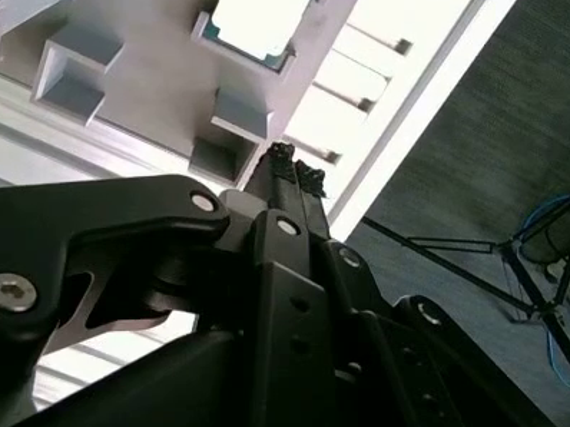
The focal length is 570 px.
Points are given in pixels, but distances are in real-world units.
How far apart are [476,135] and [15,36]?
3.729ft

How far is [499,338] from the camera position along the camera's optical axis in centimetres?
158.3

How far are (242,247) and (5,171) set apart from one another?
0.312 m

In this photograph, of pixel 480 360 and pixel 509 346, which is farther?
pixel 509 346

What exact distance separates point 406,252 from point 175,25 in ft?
3.929

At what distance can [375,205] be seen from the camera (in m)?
1.387

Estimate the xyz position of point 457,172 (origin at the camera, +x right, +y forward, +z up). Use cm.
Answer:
(39.6, 134.6, 9.4)

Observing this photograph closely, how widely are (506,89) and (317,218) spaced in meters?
1.218

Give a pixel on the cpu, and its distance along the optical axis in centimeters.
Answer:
(258, 12), 30.2 centimeters

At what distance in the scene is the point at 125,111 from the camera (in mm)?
344

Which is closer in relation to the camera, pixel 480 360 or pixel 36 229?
pixel 36 229

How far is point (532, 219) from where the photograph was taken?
4.614 feet

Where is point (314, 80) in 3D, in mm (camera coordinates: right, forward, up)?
(17, 346, 80)

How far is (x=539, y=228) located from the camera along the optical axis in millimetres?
1261

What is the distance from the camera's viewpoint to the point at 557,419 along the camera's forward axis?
5.737 ft

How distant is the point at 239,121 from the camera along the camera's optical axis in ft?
1.044

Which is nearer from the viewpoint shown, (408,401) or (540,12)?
(408,401)

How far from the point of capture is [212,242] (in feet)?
0.362
